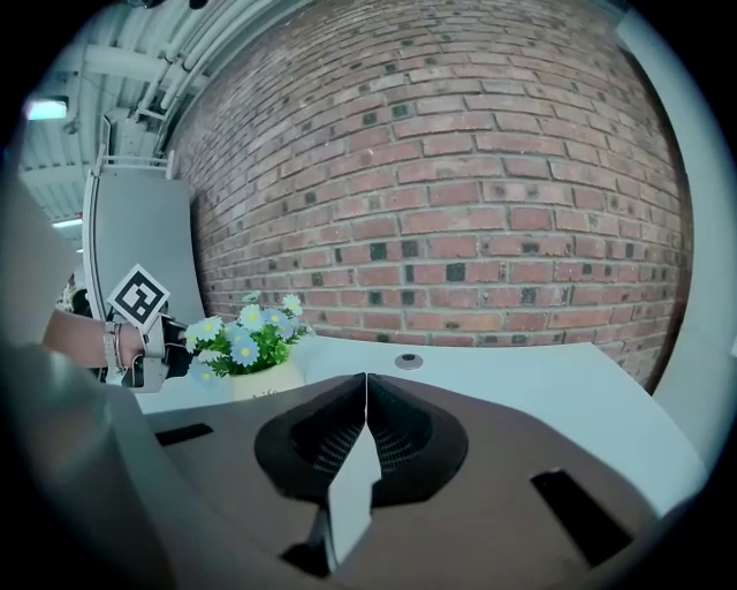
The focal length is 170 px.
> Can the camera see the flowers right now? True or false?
true
